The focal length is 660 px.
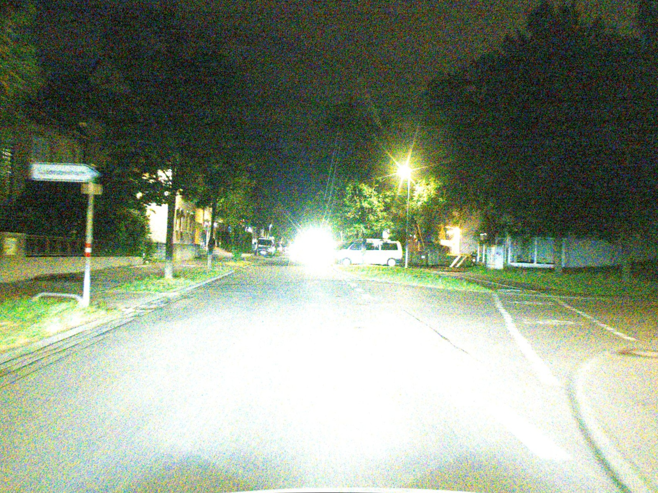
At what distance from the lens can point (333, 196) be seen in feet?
161

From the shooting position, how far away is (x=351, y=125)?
44.0 m

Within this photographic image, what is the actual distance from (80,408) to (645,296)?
62.7 ft

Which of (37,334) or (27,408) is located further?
(37,334)

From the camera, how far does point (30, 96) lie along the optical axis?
9.73 metres

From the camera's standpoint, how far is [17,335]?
9233mm

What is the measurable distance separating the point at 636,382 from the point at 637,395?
0.84 m

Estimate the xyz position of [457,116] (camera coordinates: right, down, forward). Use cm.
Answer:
(860, -828, 4447)

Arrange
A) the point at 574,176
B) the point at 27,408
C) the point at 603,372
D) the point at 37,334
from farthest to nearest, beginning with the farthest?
the point at 574,176 > the point at 37,334 > the point at 603,372 > the point at 27,408

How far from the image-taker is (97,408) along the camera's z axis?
19.9ft

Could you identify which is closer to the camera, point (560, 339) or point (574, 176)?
point (560, 339)

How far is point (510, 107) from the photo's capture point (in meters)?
31.1

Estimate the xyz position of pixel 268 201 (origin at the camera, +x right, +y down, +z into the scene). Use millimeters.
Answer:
(-5949, -4180, 65370)

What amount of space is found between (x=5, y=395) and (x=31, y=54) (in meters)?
4.48

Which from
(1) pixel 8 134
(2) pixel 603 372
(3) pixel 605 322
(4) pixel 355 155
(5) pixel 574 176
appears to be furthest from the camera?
(4) pixel 355 155

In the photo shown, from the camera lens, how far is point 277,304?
17.0 meters

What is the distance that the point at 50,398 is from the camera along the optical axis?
637 centimetres

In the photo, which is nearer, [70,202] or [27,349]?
[27,349]

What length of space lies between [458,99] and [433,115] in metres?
2.42

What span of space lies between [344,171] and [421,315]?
35834 mm

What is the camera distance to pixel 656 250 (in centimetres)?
4841

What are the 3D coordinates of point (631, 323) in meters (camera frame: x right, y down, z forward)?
(6.22, 1.51, 13.70)

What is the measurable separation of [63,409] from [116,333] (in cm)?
515
